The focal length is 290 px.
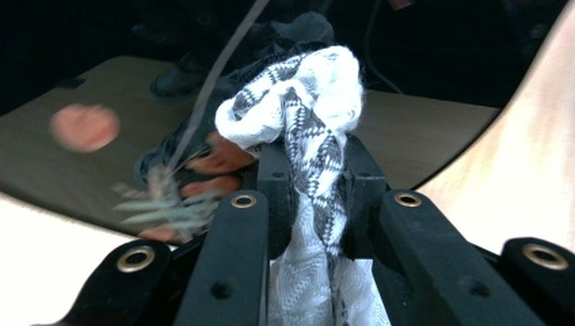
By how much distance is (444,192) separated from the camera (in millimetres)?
186

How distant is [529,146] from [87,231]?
29.7 cm

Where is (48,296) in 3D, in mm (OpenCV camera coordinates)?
(-138, 78, 169)

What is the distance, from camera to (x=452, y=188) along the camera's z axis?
0.614 feet

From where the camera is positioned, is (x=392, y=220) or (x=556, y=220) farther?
(x=556, y=220)

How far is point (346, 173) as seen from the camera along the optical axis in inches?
3.29

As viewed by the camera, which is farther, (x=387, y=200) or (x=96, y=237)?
(x=96, y=237)

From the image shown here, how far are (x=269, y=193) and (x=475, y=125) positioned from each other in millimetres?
191

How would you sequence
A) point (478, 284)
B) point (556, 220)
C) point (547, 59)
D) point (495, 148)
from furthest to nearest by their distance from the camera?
point (547, 59) → point (495, 148) → point (556, 220) → point (478, 284)

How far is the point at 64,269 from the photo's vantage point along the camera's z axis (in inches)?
6.91

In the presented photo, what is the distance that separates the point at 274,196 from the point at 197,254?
0.02 m

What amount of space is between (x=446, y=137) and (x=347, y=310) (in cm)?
16.7

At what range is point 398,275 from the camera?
65 millimetres

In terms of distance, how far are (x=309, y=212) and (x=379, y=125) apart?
0.15m

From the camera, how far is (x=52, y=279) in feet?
0.57

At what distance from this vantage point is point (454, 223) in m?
0.18

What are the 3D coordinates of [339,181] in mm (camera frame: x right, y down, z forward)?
(15, 5, 84)

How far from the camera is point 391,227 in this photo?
6.8cm

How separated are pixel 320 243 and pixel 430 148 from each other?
155mm

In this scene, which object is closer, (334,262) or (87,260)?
(334,262)

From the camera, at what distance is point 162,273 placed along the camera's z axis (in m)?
0.06

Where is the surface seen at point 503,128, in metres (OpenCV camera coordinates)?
(0.153, -0.024, 0.204)

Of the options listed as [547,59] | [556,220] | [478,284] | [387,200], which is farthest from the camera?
[547,59]
